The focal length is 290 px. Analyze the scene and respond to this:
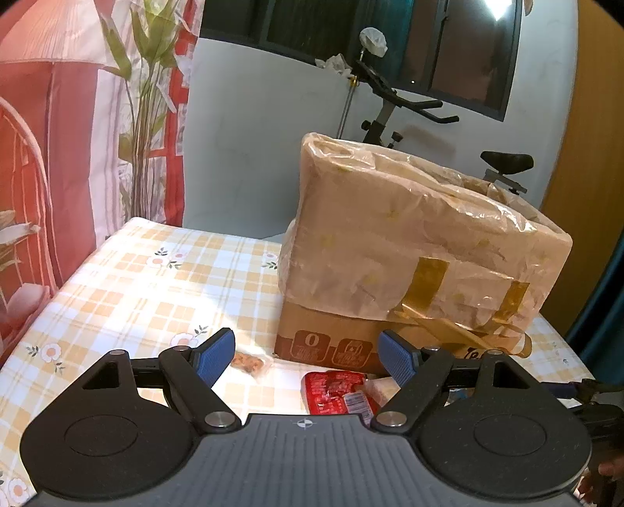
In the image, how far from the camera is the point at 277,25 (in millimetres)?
1086

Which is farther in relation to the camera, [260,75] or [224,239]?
[260,75]

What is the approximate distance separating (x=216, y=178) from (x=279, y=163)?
0.368m

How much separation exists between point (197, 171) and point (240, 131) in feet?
0.830

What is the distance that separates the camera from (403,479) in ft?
0.134

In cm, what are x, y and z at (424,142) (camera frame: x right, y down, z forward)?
(62.4, -64.3, 135.5)

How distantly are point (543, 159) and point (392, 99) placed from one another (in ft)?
2.550

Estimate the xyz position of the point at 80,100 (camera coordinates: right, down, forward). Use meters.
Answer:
(-0.331, -0.241, 0.279)

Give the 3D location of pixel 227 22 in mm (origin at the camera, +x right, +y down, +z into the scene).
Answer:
(-351, -1078, 930)

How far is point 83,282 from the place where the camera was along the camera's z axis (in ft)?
1.064

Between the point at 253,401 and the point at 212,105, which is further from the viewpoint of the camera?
the point at 212,105

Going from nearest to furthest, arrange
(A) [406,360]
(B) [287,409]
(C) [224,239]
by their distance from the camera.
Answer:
(A) [406,360] < (B) [287,409] < (C) [224,239]

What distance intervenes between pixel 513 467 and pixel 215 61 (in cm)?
122.1

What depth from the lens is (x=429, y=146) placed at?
1345mm

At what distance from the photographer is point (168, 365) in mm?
82

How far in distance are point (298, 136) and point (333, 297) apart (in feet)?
4.416

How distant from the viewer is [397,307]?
251 millimetres

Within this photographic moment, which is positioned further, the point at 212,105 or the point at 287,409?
the point at 212,105

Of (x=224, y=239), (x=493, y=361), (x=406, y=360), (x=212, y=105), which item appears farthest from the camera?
(x=212, y=105)

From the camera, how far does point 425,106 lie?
3.005 feet

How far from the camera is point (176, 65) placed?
1.701ft

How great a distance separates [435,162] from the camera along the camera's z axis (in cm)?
134.7

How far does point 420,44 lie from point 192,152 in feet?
4.828
